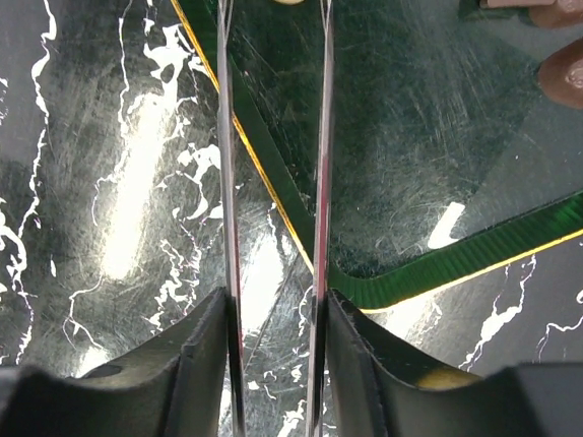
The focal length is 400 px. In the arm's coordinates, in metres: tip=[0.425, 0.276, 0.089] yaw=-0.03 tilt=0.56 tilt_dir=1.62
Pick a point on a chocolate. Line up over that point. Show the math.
Chocolate: pixel (571, 74)
Spot straight below the gripper: (283, 237)
Offset right in the image: about 0.126 m
Offset up in the image: about 0.082 m
Image right, in the arm's axes = (cos(yaw), sin(yaw)) = (cos(-0.03), sin(-0.03)) = (1.000, -0.030)
Image up, in the arm's axes = (-sin(yaw), cos(yaw)) = (0.030, 1.000)
Move = offset right * image right + offset up * image up = 0.126 * (1.000, -0.030) + 0.082 * (0.030, 1.000) = (0.128, 0.078) m
New position = tip + move = (0.425, 0.276) + (0.128, 0.078) = (0.553, 0.354) m
Length of the move = sqrt(0.128^2 + 0.078^2) = 0.150 m
Lined up already (within 0.02 m)? 0.150 >= 0.02, so no
